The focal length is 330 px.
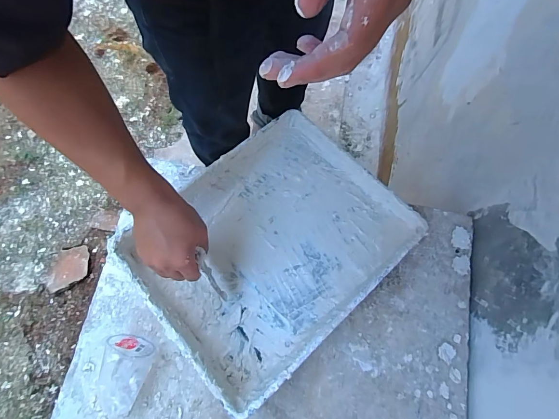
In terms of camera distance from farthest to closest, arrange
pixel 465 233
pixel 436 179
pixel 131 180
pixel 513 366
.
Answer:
pixel 436 179
pixel 465 233
pixel 513 366
pixel 131 180

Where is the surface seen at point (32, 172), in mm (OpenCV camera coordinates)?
(-915, -136, 1178)

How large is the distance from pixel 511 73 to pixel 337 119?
0.676 metres

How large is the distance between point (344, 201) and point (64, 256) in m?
1.023

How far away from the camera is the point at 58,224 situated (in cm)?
113.3

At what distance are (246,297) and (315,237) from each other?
13.3cm

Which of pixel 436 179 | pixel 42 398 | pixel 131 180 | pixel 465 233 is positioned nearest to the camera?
pixel 131 180

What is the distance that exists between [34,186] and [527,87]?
1410mm

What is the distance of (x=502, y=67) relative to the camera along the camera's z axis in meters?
0.550

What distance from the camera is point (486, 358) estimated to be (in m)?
0.448

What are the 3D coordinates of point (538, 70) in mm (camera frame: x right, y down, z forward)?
(348, -187, 471)

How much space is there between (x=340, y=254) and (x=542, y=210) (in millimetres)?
244

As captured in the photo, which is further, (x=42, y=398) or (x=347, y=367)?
(x=42, y=398)

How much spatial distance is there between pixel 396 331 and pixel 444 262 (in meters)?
0.125

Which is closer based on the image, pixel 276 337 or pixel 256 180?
pixel 276 337

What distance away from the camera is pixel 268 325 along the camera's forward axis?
1.517 ft

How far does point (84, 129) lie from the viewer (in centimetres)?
28.6

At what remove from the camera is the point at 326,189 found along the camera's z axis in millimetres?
520

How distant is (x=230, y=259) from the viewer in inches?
18.95

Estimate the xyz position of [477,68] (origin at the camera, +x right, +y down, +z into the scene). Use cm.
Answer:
(35.5, -25.4, 62.6)

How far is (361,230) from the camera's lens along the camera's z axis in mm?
493

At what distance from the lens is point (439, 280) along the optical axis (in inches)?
19.55

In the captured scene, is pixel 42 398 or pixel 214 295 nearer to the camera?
pixel 214 295
